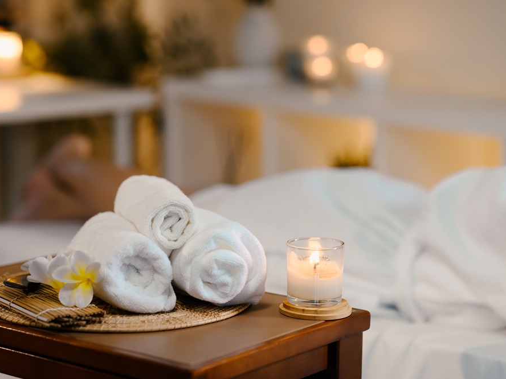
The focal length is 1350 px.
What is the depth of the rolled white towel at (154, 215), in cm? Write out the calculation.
Edges: (123, 181), (191, 236)
Actual size: about 11.7 cm
Apparent size = sqrt((191 - 123)^2 + (236 - 181)^2) = 87 px
Depth = focal length * actual size / apparent size = 1350 * 11.7 / 87 = 181.6 cm
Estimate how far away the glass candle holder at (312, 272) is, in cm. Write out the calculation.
Edges: (315, 237), (315, 307)
Actual size: about 9.2 cm
Apparent size = 307 - 237 = 70 px
Depth = focal length * actual size / apparent size = 1350 * 9.2 / 70 = 177.4 cm
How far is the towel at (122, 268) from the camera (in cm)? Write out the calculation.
Edges: (79, 229), (173, 307)
Actual size: about 16.3 cm
Apparent size = sqrt((173 - 79)^2 + (307 - 229)^2) = 122 px
Depth = focal length * actual size / apparent size = 1350 * 16.3 / 122 = 180.4 cm
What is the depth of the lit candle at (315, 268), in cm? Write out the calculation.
Edges: (315, 237), (315, 307)
Actual size: about 9.2 cm
Apparent size = 307 - 237 = 70 px
Depth = focal length * actual size / apparent size = 1350 * 9.2 / 70 = 177.4 cm
